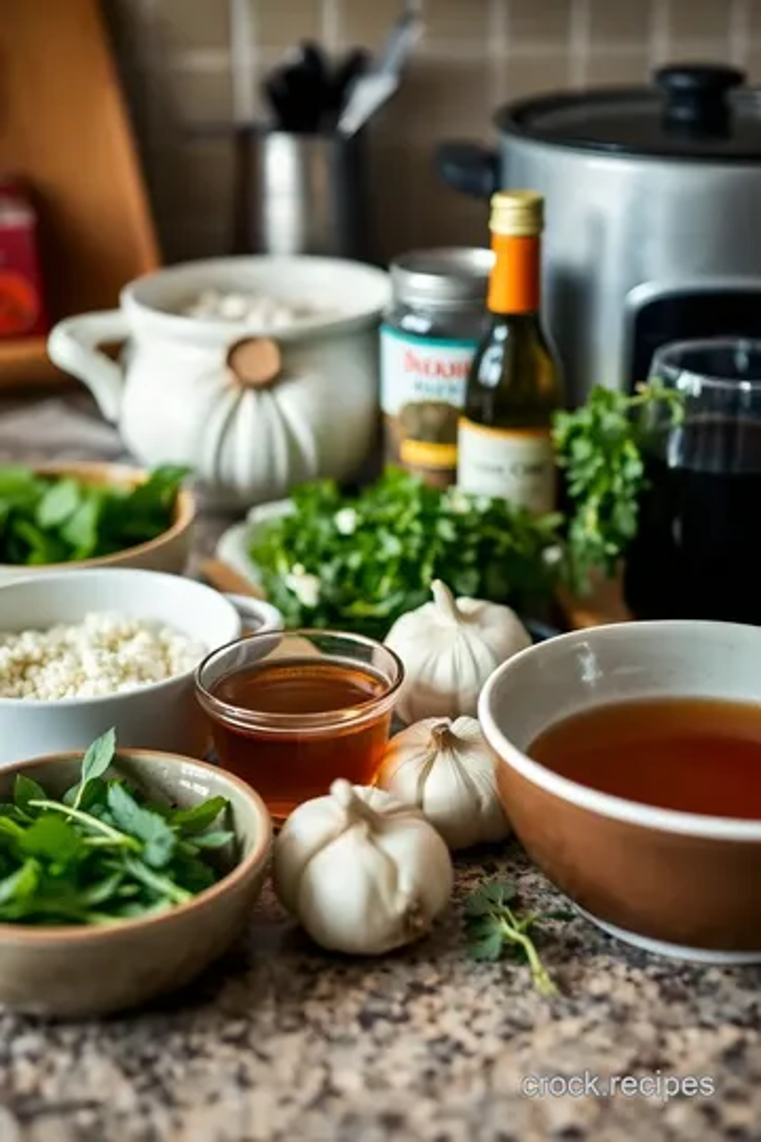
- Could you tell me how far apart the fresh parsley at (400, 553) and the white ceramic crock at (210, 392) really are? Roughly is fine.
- I'd say 0.2 m.
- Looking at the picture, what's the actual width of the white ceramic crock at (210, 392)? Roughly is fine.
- About 0.2 m across.
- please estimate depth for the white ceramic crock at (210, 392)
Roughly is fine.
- The white ceramic crock at (210, 392) sits about 1.6 m away.
